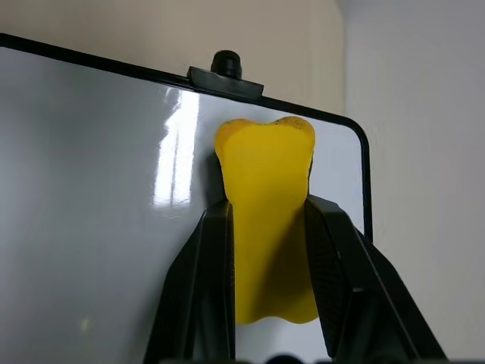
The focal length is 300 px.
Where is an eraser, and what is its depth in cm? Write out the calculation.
Position in the image: (267, 228)
Opposite edges: (264, 122), (268, 316)
Size in pixels = √((268 − 264)² + (316 − 122)²) = 194 px
True size ≈ 6.2 cm
Depth = focal length × true size ÷ size in pixels = 300 × 6.2 ÷ 194 = 9.6 cm
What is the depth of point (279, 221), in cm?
9.6
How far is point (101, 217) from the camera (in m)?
0.094
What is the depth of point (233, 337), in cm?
6.7
